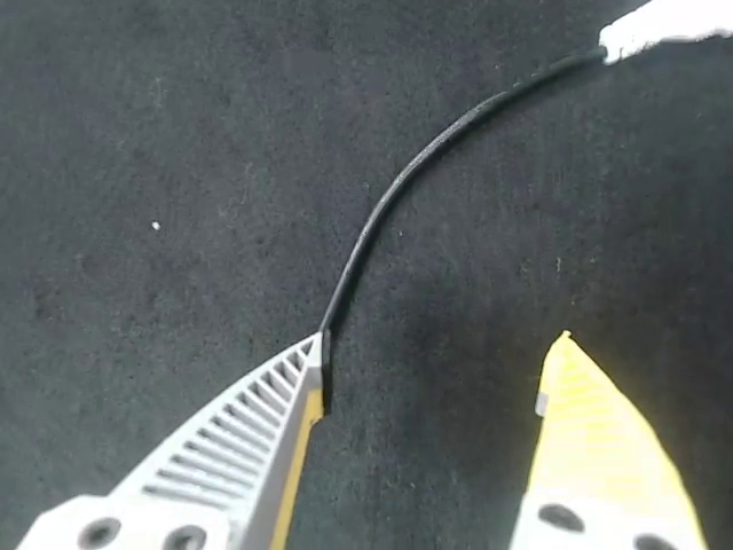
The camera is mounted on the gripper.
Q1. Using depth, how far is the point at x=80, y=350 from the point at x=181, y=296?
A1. approx. 38 mm

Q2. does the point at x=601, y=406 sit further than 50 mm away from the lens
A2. yep

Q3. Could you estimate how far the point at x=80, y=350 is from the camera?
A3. approx. 171 mm

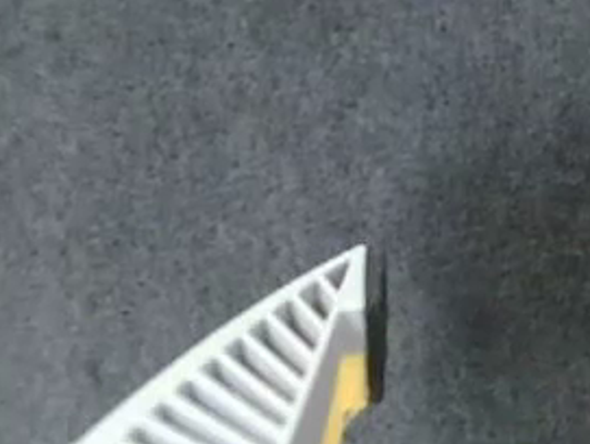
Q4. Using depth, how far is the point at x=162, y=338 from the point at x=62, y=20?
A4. approx. 48 mm

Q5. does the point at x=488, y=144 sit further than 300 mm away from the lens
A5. nope

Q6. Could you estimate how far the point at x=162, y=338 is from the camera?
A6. approx. 148 mm

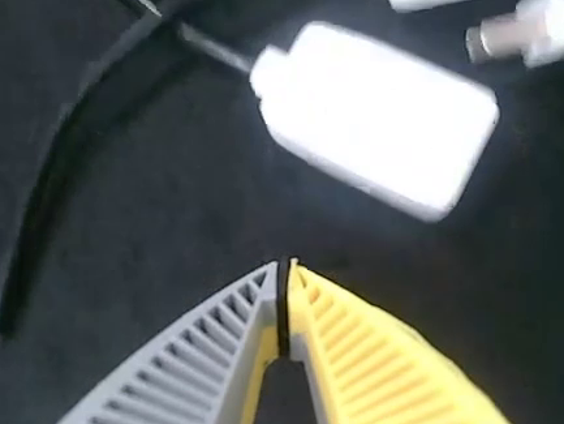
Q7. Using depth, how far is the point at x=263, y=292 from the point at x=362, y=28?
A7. approx. 80 mm

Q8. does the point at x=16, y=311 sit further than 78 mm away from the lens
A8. yep

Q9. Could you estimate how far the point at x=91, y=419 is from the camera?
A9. approx. 87 mm

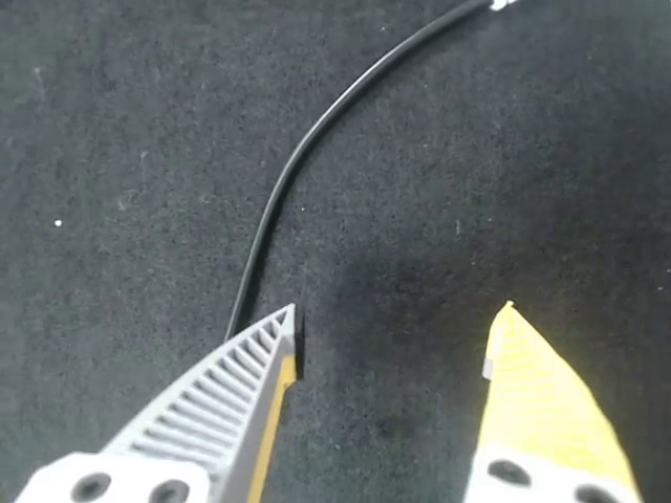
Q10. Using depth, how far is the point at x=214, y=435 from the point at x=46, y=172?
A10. approx. 119 mm

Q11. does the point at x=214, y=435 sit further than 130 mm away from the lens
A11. nope

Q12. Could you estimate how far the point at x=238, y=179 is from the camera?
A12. approx. 149 mm

